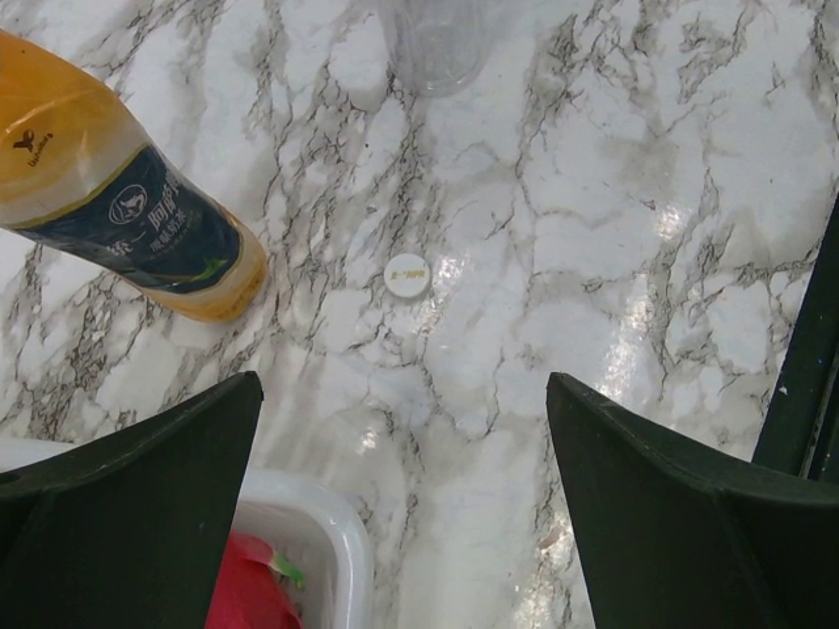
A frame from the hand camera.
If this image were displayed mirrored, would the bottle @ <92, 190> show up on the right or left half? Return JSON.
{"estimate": "right"}
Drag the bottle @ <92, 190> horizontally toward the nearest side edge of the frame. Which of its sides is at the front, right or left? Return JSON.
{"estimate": "left"}
